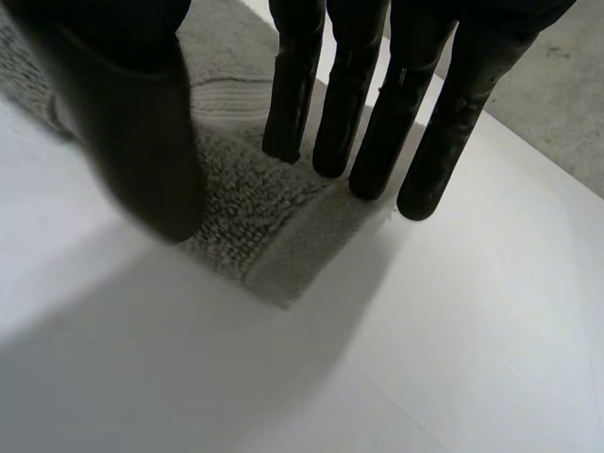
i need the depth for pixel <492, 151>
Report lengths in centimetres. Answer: Depth: 47 centimetres.
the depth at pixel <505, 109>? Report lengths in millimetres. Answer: It's roughly 544 millimetres from the lens.
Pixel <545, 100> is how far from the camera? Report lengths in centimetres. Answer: Somewhere near 52 centimetres.
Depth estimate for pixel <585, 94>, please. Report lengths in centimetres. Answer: I'd estimate 49 centimetres.
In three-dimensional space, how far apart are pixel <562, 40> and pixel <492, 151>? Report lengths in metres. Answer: Straight line: 0.18 metres.
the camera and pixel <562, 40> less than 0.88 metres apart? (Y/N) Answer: Y
